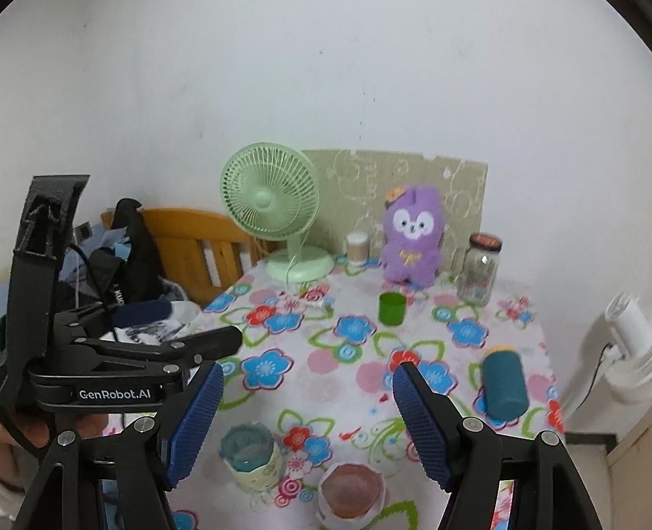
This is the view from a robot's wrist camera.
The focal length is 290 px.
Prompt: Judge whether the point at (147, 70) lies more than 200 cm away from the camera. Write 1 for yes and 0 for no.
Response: 0

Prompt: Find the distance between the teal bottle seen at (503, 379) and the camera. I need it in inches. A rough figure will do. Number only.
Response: 13

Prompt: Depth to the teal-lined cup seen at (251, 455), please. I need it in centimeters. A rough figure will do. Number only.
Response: 23

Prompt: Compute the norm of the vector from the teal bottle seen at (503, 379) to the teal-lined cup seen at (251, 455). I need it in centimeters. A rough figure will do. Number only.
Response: 34

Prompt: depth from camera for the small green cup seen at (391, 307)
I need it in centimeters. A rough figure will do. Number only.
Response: 51

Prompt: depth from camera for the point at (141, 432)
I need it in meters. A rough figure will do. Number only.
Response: 0.06

